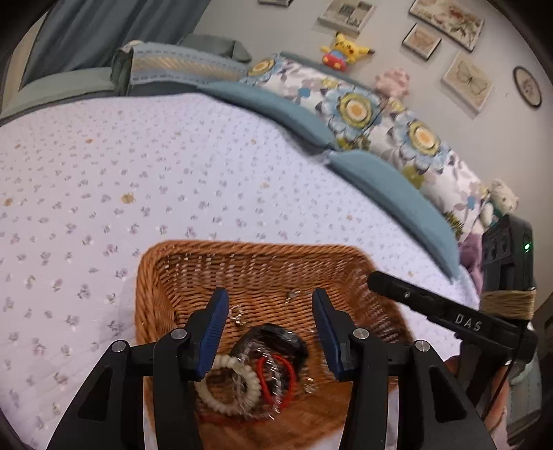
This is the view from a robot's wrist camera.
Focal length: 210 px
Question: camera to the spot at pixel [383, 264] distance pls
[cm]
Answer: approx. 44.1 cm

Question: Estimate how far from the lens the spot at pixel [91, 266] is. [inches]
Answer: approx. 6.5 in

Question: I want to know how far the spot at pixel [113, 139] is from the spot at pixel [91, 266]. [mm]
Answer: approx. 318 mm

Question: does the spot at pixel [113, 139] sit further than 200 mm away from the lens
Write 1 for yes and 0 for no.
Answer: 1

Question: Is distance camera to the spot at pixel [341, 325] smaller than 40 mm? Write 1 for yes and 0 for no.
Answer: 0

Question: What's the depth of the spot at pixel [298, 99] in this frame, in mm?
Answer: approx. 788 mm

